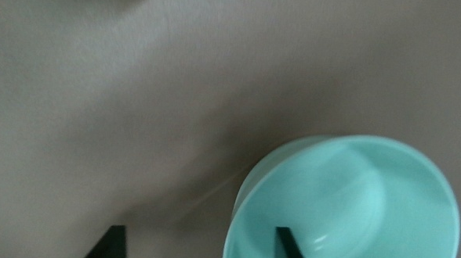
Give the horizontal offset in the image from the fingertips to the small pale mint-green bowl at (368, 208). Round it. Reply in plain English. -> The sideways correction needed to align the end effector with the small pale mint-green bowl at (368, 208) is 0.10 m to the right.
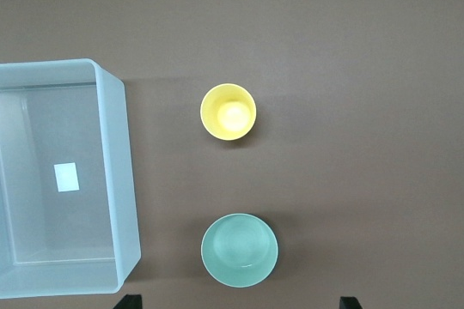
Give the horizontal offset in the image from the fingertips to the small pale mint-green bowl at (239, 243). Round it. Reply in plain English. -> The sideways correction needed to align the end effector with the small pale mint-green bowl at (239, 243) is 0.03 m to the left.
